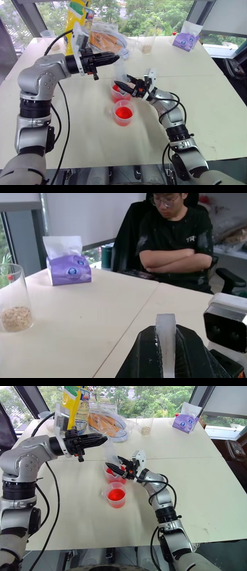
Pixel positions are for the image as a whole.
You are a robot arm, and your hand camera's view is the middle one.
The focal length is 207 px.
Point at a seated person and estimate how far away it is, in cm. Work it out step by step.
Location: (178, 237)
Edge pixels: (138, 238), (213, 243)
Size in pixels = sqrt((213 - 138)^2 + (243 - 238)^2) = 75 px
True size: about 40.4 cm
Distance from the camera = focal length * true size / size in pixels = 207 * 40.4 / 75 = 111.5 cm
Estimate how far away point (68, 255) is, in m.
0.601
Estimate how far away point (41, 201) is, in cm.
74.0
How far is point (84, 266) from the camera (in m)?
0.610
